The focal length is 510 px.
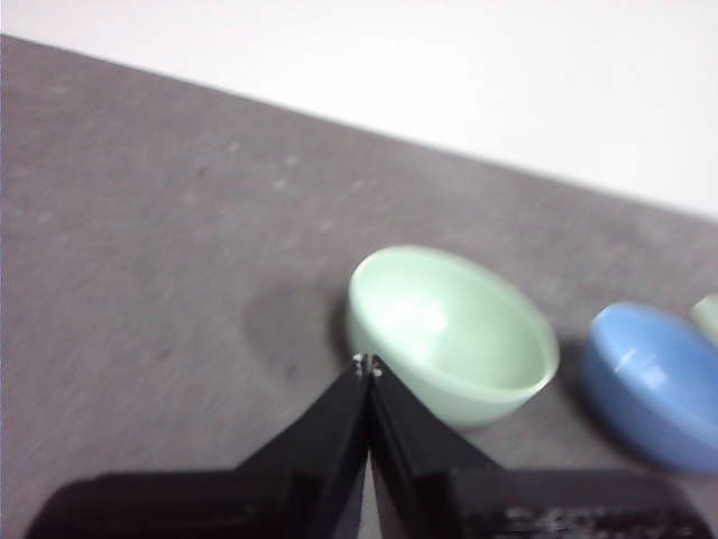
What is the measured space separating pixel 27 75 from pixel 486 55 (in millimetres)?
595

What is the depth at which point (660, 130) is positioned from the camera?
874 mm

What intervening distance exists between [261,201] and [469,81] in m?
0.452

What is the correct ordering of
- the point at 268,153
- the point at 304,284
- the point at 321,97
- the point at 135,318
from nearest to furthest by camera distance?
the point at 135,318
the point at 304,284
the point at 268,153
the point at 321,97

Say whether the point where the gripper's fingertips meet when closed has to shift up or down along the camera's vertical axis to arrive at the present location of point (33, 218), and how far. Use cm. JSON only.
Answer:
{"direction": "up", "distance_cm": 6.3}

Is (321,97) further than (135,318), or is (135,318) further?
(321,97)

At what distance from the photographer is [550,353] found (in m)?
0.328

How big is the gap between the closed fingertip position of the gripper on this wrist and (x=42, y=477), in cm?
17.0

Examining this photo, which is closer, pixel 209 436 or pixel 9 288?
pixel 209 436

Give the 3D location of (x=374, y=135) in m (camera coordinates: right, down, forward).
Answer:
(0.011, -0.210, 0.792)

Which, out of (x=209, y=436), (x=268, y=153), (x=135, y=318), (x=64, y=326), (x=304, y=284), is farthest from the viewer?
(x=268, y=153)

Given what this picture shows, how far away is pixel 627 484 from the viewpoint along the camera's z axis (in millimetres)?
55

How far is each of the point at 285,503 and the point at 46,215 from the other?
15.11 inches

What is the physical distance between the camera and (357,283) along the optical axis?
31.9 cm

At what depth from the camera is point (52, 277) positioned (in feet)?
1.026

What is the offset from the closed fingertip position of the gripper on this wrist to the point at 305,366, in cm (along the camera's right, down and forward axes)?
(-3.9, 3.4, 18.9)

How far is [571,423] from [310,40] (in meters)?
0.597

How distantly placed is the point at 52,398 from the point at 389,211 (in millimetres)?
392

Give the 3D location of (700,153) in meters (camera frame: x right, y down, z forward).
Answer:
(0.594, -0.209, 0.912)

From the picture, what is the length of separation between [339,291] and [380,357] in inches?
5.15

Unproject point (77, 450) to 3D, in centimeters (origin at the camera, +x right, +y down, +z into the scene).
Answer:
(-13.0, 8.1, 22.9)

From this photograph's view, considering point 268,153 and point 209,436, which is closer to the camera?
point 209,436

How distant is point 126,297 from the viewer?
0.319 meters

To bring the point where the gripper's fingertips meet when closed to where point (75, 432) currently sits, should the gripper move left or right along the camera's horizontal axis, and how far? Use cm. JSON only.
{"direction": "left", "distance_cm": 13.4}

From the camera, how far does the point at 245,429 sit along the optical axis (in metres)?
0.268

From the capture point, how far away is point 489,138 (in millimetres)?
848

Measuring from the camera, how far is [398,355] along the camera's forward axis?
0.272 metres
